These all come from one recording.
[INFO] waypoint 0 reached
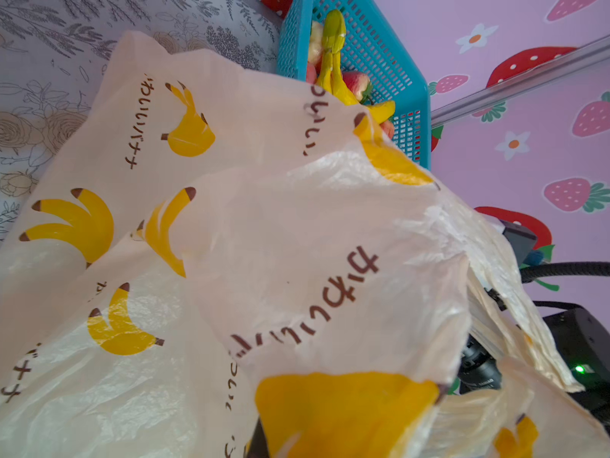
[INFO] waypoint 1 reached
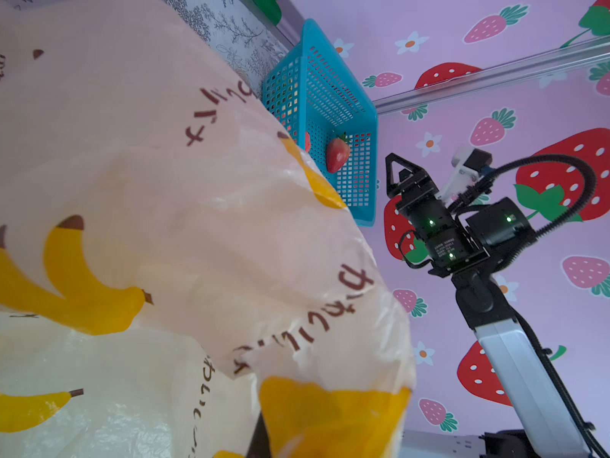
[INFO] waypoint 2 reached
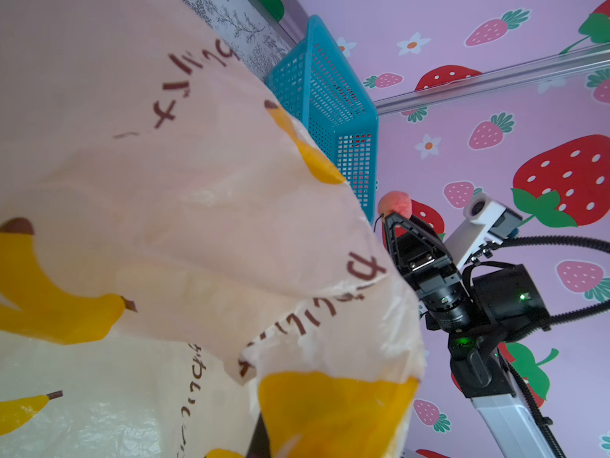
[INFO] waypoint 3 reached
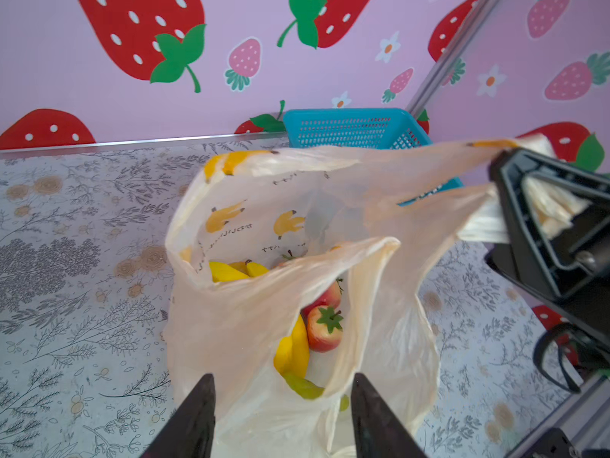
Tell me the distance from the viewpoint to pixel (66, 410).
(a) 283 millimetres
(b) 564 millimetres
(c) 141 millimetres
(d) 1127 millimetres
a
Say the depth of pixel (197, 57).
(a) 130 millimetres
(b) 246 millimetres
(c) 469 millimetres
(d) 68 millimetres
c
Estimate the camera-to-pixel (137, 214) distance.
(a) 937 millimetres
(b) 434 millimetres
b
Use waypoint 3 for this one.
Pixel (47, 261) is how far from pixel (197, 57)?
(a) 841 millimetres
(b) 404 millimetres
b
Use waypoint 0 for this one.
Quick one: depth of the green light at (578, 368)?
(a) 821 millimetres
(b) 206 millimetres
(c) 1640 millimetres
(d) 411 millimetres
b
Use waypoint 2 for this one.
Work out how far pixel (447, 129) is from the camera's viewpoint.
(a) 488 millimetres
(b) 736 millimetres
b
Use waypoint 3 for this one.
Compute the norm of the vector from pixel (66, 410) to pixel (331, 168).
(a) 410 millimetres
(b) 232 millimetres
a
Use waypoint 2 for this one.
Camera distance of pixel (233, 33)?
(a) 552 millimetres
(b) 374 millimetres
b
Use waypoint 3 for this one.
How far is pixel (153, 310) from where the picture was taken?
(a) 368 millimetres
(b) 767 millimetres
a
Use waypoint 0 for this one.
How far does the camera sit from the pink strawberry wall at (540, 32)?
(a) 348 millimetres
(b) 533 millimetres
b
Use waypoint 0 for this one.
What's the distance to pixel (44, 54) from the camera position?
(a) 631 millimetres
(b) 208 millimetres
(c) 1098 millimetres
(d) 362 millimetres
b
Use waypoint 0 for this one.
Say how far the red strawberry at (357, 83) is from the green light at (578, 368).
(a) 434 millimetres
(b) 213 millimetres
a
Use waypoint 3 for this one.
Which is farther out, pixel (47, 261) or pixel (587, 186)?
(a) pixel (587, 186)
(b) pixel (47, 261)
b
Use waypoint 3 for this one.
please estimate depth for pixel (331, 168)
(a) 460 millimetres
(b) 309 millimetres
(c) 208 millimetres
c
